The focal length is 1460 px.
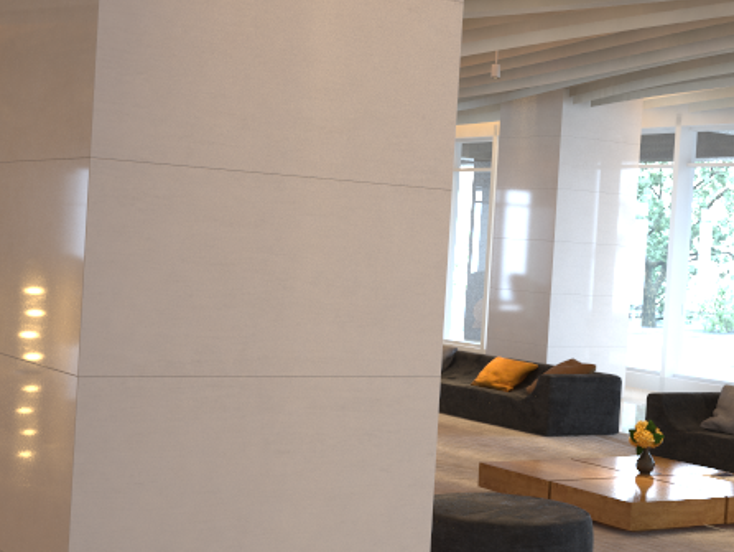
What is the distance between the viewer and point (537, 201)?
1748 centimetres

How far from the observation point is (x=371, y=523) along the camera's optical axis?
4.76m

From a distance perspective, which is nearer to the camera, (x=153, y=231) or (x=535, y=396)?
(x=153, y=231)

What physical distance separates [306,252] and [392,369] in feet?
1.64

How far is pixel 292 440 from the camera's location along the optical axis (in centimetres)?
460

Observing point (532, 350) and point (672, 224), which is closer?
point (532, 350)

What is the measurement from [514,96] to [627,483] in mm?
8368

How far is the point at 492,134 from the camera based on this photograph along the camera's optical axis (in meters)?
22.5

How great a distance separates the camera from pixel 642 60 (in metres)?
13.4

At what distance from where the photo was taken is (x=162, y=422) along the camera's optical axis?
438 cm

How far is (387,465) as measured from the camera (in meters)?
4.78

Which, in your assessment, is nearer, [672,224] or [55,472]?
[55,472]

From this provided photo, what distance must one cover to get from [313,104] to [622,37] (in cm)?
920

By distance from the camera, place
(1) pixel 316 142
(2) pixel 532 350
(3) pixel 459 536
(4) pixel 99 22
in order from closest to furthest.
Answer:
(4) pixel 99 22, (1) pixel 316 142, (3) pixel 459 536, (2) pixel 532 350

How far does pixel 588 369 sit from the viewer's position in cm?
1393

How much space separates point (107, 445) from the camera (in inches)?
169

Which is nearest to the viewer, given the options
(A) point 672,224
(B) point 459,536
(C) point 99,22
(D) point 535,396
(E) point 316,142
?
(C) point 99,22

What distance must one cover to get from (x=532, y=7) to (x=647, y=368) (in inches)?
386

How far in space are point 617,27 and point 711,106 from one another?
7.09 meters

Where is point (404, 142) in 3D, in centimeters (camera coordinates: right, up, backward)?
(12, 43, -476)

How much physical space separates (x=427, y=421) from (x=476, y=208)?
18.5 metres

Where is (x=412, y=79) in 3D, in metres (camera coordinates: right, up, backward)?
(0.15, 0.64, -4.76)

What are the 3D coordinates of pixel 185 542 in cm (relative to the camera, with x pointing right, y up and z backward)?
(-54, -80, -443)
